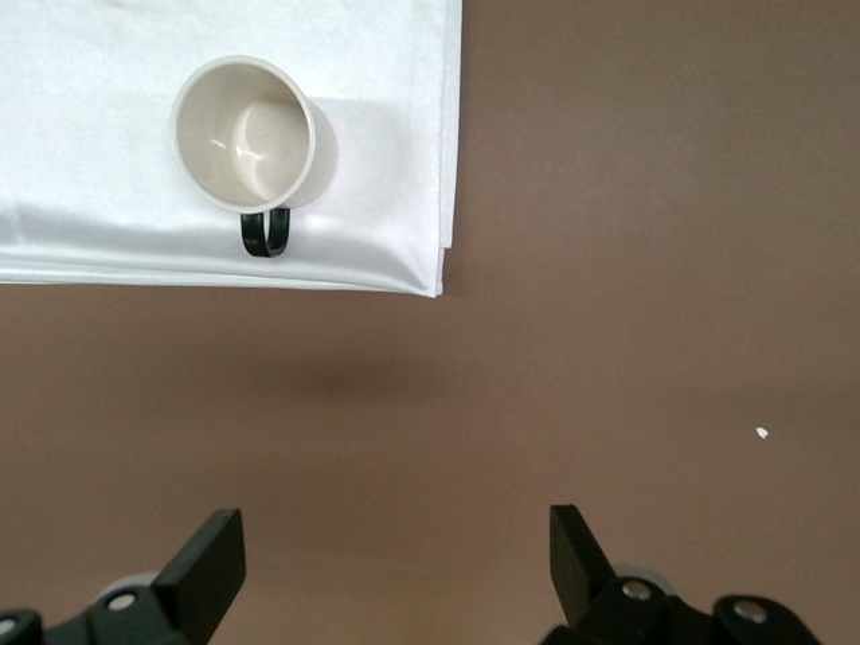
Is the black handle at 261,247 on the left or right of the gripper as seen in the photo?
Left
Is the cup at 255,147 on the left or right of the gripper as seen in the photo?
Left
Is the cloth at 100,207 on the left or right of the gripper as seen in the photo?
Left
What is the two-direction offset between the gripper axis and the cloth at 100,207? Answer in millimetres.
259 mm to the left, then 125 mm up
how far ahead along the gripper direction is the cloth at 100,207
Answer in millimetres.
276 mm
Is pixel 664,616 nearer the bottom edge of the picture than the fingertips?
Yes
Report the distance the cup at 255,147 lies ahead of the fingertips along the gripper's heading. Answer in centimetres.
26.8 cm
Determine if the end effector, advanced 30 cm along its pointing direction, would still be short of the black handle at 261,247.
No
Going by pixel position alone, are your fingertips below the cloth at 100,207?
Yes
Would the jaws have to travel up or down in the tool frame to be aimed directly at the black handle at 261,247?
Up
